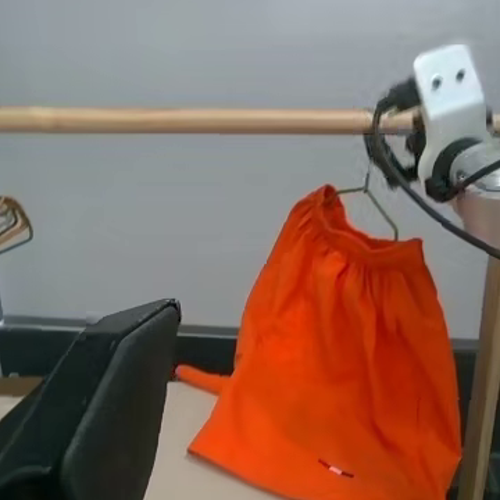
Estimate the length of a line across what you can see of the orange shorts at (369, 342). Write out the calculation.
True span: about 26.5 cm
Edges: (279, 494), (423, 253)
Apparent span = sqrt((423 - 279)^2 + (494 - 253)^2) = 281 px
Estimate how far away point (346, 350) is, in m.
0.588
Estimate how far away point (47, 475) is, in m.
0.061
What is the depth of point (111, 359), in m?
0.075
